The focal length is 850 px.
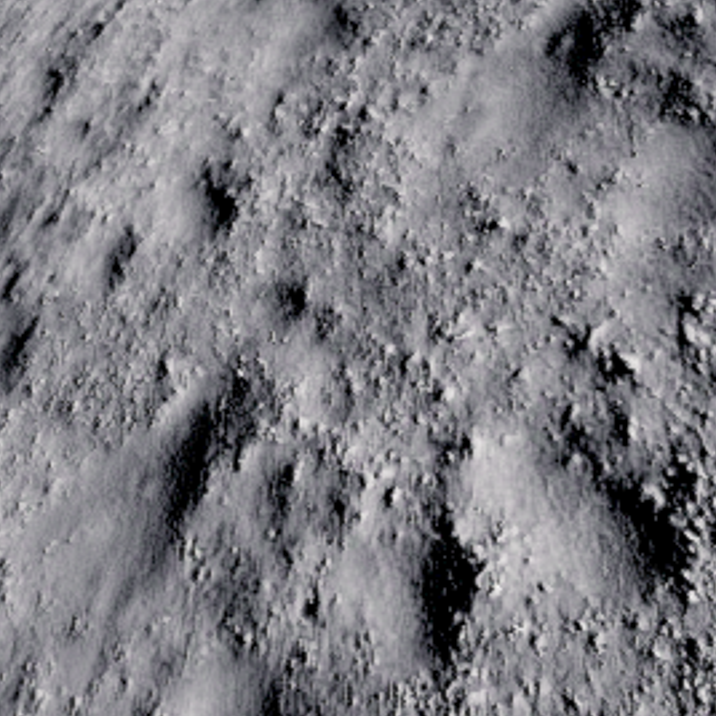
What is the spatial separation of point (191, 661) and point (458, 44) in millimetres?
4806

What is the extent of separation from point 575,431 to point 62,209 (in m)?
5.50

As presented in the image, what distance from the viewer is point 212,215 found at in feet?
23.1

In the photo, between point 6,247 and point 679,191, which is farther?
point 6,247

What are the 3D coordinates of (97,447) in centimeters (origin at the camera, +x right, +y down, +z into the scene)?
(-188, 58, 631)

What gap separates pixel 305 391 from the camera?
5.72 metres

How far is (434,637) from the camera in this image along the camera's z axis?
15.3 feet

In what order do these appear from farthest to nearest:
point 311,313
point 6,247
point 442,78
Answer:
point 6,247
point 442,78
point 311,313

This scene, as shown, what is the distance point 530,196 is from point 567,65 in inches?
47.6

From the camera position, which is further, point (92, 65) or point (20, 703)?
point (92, 65)

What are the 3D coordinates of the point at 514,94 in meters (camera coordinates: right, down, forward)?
(1.16, -1.97, 6.16)

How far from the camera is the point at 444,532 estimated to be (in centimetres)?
487

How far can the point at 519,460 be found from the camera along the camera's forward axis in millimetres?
4866

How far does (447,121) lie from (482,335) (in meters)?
1.92

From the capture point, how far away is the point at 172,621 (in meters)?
5.37

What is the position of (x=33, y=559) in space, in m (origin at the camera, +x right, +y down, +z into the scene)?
(-2.20, 1.29, 6.07)

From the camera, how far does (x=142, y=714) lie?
517 centimetres

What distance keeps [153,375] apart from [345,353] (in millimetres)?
1599

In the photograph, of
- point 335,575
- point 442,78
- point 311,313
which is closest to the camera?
point 335,575

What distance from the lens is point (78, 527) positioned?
19.8 feet

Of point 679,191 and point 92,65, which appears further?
point 92,65

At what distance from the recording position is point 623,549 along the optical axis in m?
4.44

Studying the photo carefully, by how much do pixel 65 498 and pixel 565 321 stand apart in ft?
11.9
